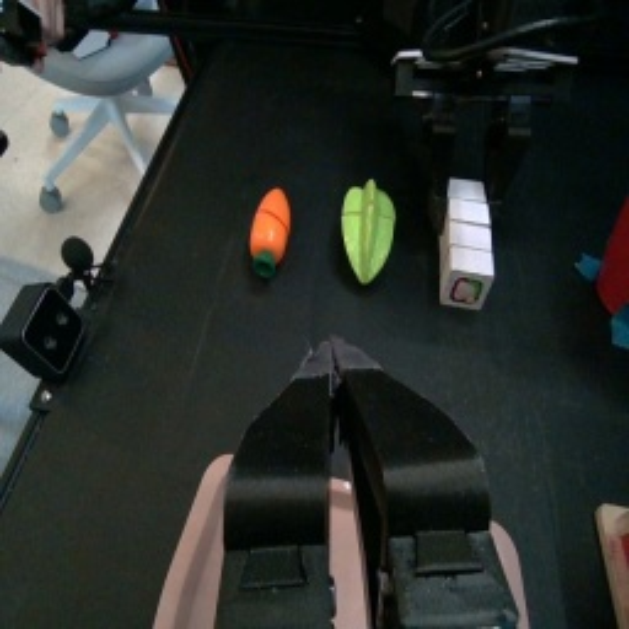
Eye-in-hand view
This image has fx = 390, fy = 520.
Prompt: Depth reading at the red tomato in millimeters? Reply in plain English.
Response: I can't spot any red tomato.

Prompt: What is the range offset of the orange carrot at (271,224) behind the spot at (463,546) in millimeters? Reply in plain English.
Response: About 274 mm further away.

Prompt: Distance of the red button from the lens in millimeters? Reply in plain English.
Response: I don't see the red button anywhere in the frame.

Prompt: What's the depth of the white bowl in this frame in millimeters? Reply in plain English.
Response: No white bowl in view, so I can't say.

